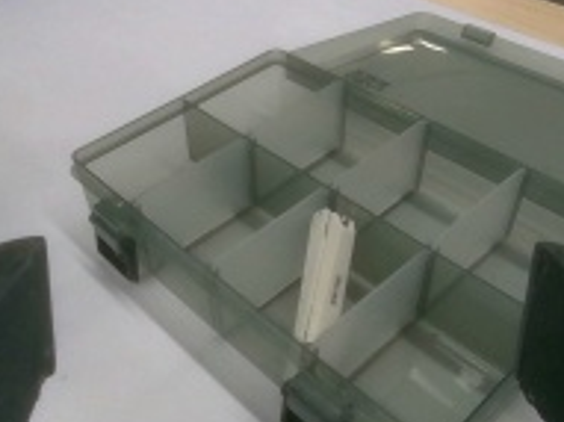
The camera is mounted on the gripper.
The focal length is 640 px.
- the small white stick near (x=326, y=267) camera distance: 25 centimetres
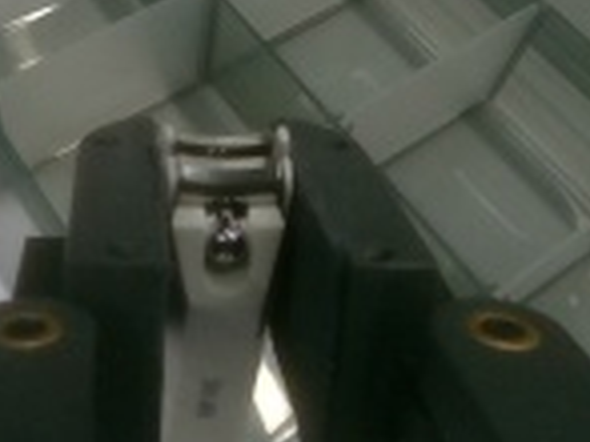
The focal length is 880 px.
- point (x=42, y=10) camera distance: 24 centimetres
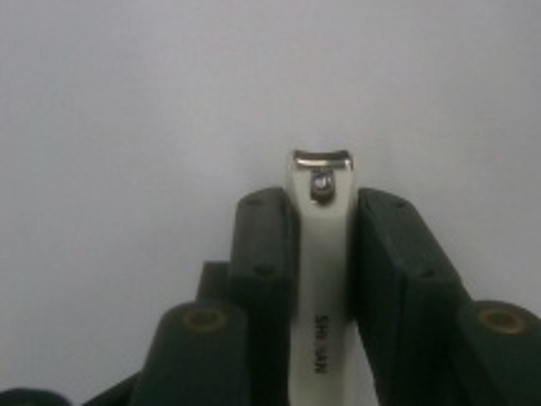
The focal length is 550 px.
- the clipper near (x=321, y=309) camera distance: 9 centimetres
